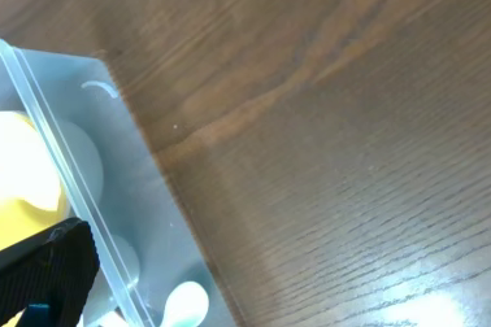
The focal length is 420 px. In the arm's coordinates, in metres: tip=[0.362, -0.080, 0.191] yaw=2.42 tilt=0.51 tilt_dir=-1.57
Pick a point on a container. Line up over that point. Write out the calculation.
Container: pixel (68, 75)
Where the gripper would land: (395, 141)
Gap right in the picture: about -0.262 m
Gap up in the picture: about 0.044 m
Picture right, in the arm's axes = (cos(yaw), sin(yaw)) = (cos(2.42), sin(2.42)) = (-0.751, 0.661)
Picture up, in the arm's axes = (-sin(yaw), cos(yaw)) = (-0.661, -0.751)
Move = gap right * picture right + gap up * picture up = -0.262 * (-0.751, 0.661) + 0.044 * (-0.661, -0.751) = (0.168, -0.206) m
Goal = tip + move = (0.362, -0.080) + (0.168, -0.206) = (0.530, -0.286) m
Length of the move = sqrt(0.168^2 + (-0.206)^2) = 0.266 m
Lined up to begin with (within 0.02 m)? 0.266 >= 0.02, so no
